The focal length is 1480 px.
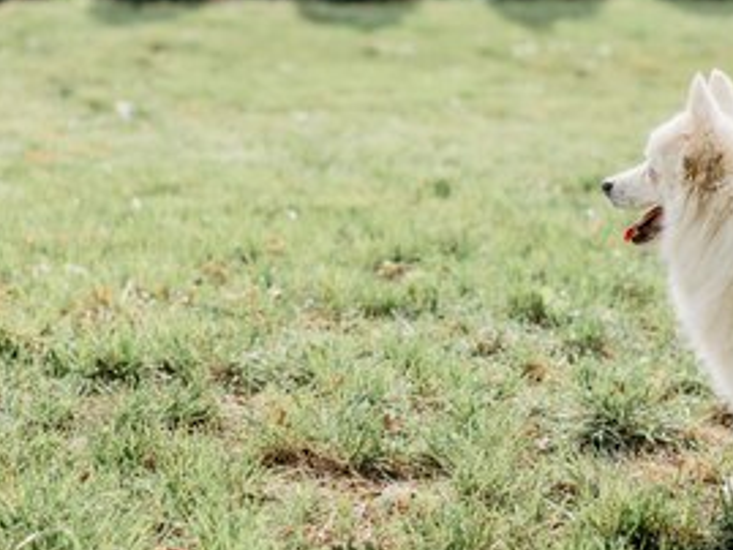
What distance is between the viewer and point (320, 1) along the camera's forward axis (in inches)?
408

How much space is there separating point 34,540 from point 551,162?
12.2 feet

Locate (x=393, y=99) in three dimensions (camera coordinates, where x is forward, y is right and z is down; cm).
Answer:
(742, 14, -88)

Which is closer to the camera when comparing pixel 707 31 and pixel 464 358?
pixel 464 358

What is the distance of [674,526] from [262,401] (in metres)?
1.12

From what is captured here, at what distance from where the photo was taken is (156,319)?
408 centimetres

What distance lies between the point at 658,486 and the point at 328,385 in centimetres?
92

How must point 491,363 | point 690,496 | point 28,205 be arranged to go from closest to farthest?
point 690,496 < point 491,363 < point 28,205

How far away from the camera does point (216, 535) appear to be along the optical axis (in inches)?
114

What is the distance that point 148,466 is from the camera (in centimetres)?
329

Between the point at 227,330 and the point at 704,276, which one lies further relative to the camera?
the point at 227,330

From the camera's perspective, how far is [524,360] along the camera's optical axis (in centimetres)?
395

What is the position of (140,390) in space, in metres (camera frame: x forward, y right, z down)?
(3.66, -0.54, 0.28)

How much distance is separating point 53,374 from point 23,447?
1.71 feet

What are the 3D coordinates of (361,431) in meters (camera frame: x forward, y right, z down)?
(3.45, -0.01, 0.36)

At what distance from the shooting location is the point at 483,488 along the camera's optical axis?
10.4ft

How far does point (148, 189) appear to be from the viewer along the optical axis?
5649 millimetres

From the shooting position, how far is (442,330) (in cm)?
416

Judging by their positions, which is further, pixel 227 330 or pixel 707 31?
pixel 707 31

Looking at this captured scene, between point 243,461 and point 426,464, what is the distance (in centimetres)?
41

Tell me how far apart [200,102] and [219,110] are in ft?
0.55

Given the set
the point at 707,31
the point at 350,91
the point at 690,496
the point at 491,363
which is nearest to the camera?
the point at 690,496

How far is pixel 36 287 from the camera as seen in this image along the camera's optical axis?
436 cm
